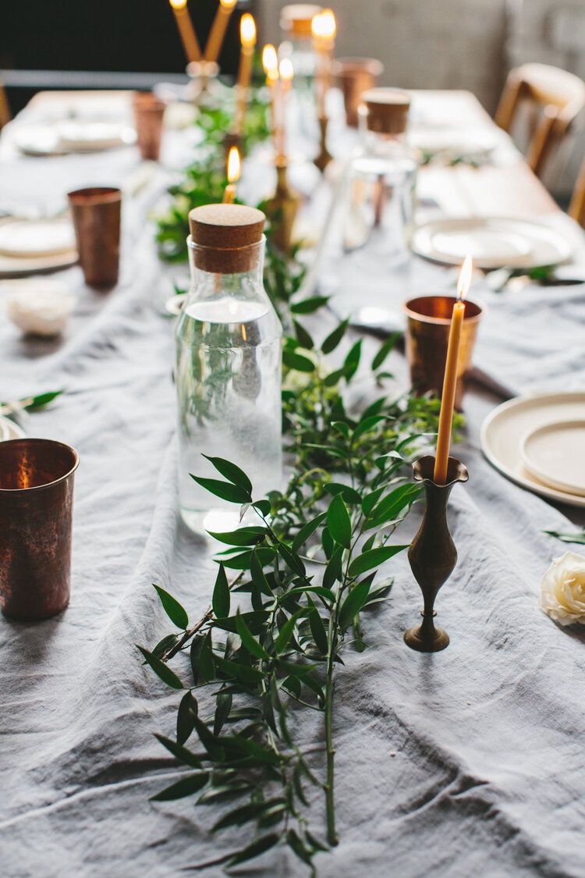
Query: How far is the round dinner plate seen at 491,241 from where the picture was taken? A rough figure will do.
Result: It's about 195cm away.
Query: The spot at 50,414 — depth? A rough figure will do.
Result: The spot at 50,414 sits about 144cm away.
Query: What's the camera depth reading for the lit taper candle seen at 451,374? A rough figure will do.
Result: About 97cm from the camera.
Query: How far into the scene is the brass candle holder seen at 432,552, counting from the camera? A rough figure will do.
Result: The brass candle holder seen at 432,552 sits about 103cm away.
Query: What distance separates the clear glass bottle seen at 228,365 from the camera? A rough figure will do.
Result: The camera is 116cm from the clear glass bottle seen at 228,365.
Query: From the camera's point of view, is the spot at 376,325 more than 200cm away?
Result: no
Query: please estimate depth for the spot at 356,752
A rough figure will do.
Result: Roughly 97cm from the viewpoint.
Query: What's the depth to the spot at 470,614? A rough figure will do.
Result: It's about 111cm away.
